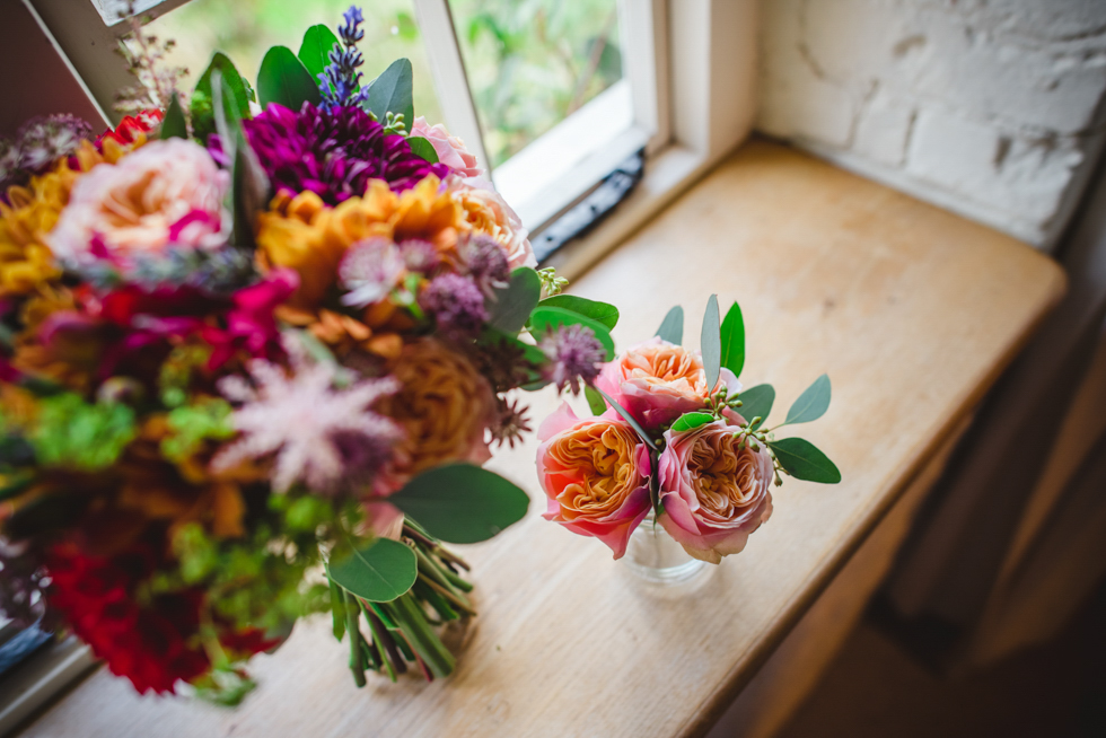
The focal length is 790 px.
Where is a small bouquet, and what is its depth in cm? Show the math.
Position in the image: (677, 445)
Opposite edges: (542, 483), (828, 402)
Span in the image = √((828 - 542)² + (483 - 402)²) = 297 px
Physical span ≈ 16.7 cm
Distance from the camera = focal length · physical span / span in the image = 790 · 16.7 / 297 = 44.4 cm
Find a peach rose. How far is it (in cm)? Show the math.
Position in the image: (146, 204)
Opposite edges: (49, 236), (229, 182)
Span in the image = √((229 - 49)² + (236 - 182)²) = 188 px
Physical span ≈ 7.3 cm
Distance from the camera = focal length · physical span / span in the image = 790 · 7.3 / 188 = 30.7 cm
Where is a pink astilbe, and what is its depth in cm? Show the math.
Position in the image: (309, 423)
Opposite edges: (219, 389), (395, 441)
Span in the image = √((395 - 219)² + (441 - 389)²) = 184 px
Physical span ≈ 6.4 cm
Distance from the camera = focal length · physical span / span in the image = 790 · 6.4 / 184 = 27.5 cm
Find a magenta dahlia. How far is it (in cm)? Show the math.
Position in the image: (333, 152)
Opposite edges: (247, 137), (448, 173)
Span in the image = √((448 - 247)² + (173 - 137)²) = 204 px
Physical span ≈ 9.1 cm
Distance from the camera = focal length · physical span / span in the image = 790 · 9.1 / 204 = 35.2 cm
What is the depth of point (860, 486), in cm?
64.3
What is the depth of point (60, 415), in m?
0.275
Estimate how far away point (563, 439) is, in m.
0.446
